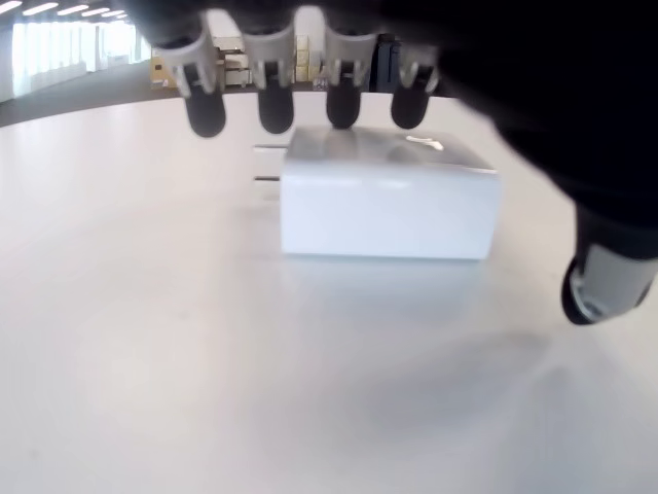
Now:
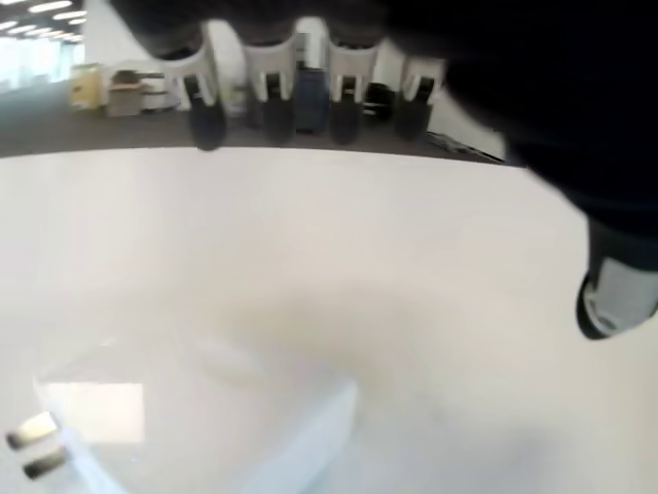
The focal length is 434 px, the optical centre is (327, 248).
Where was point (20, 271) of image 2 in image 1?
[106, 174]
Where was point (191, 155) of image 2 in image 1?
hidden
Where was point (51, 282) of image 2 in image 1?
[142, 177]
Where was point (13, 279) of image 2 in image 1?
[99, 180]
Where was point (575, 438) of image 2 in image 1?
out of view
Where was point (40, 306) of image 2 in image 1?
[129, 194]
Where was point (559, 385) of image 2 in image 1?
out of view
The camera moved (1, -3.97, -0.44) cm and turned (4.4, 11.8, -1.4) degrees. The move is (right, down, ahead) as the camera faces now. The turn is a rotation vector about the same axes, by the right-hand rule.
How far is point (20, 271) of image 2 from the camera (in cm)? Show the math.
Match in image 1: (106, 174)
Lens distortion: too large to triangulate
Depth ≈ 18.0 cm
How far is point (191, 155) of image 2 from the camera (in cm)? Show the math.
Match in image 1: hidden, so can't triangulate
Depth ≈ 41.9 cm
